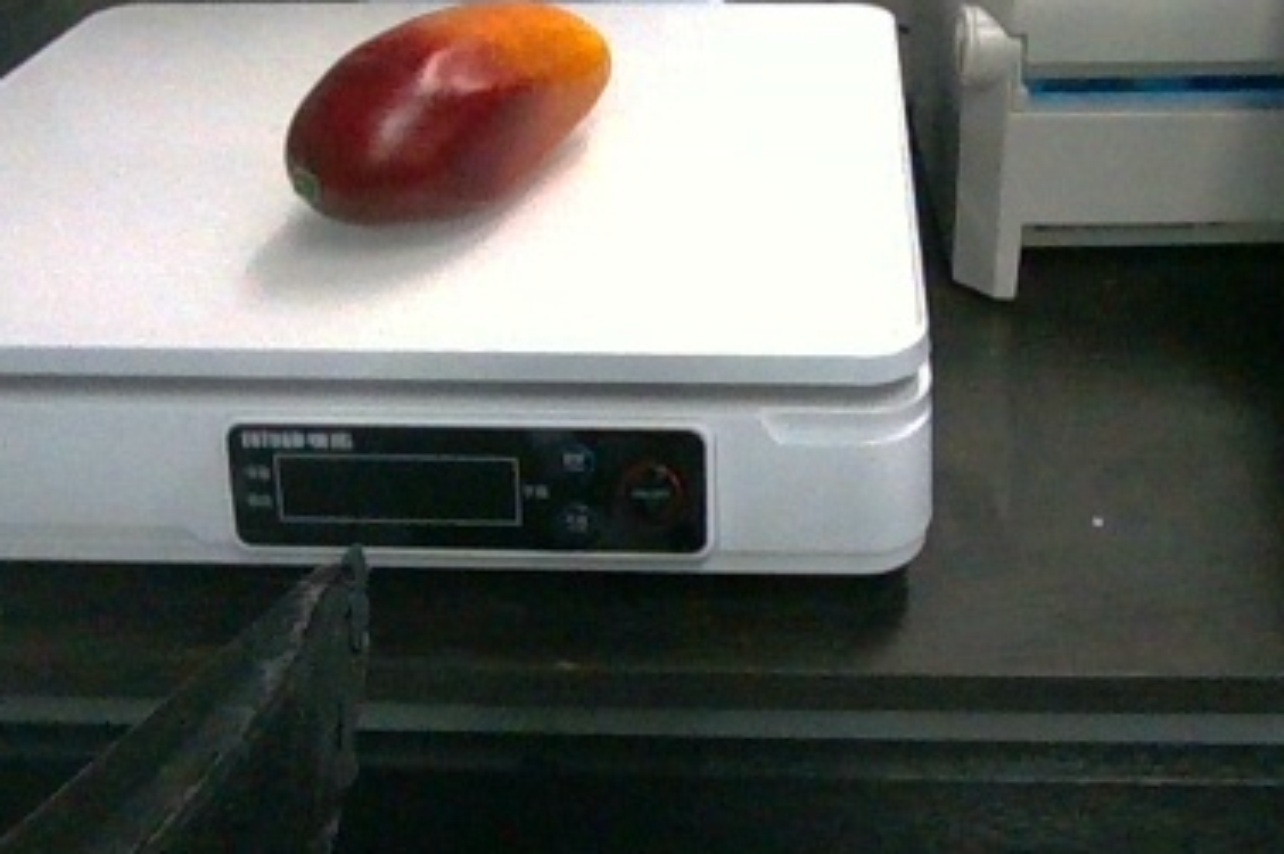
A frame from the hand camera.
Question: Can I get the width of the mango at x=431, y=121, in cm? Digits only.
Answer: 6.0

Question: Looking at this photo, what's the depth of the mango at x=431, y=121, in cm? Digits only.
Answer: 39.8

